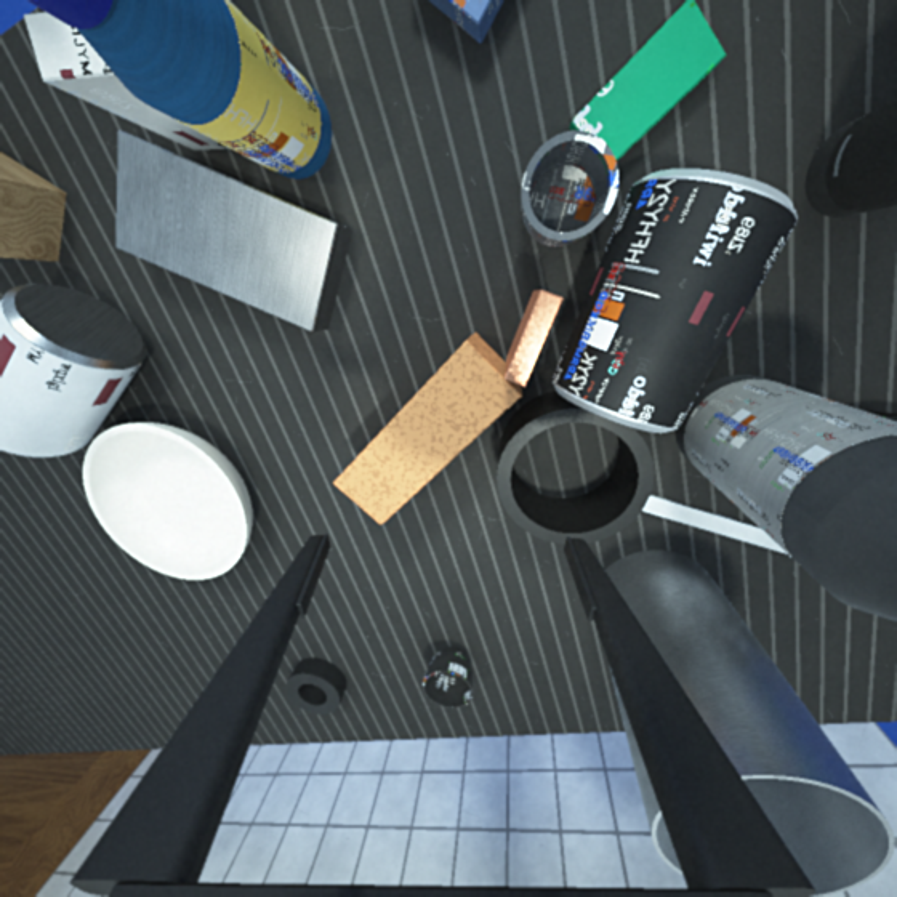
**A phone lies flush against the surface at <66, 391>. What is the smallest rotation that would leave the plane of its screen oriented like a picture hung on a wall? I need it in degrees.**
About 39 degrees

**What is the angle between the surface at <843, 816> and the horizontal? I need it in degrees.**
About 90 degrees

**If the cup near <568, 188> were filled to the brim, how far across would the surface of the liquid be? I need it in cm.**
About 4 cm

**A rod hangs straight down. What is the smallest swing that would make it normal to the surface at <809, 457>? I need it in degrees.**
About 90 degrees

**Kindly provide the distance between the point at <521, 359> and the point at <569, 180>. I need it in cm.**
About 12 cm

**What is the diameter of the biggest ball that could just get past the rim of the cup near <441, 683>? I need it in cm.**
About 4 cm

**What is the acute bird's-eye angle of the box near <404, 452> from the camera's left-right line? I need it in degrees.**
About 47 degrees

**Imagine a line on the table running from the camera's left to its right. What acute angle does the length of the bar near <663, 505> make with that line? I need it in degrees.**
About 14 degrees

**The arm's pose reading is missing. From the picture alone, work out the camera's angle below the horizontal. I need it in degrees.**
About 67 degrees

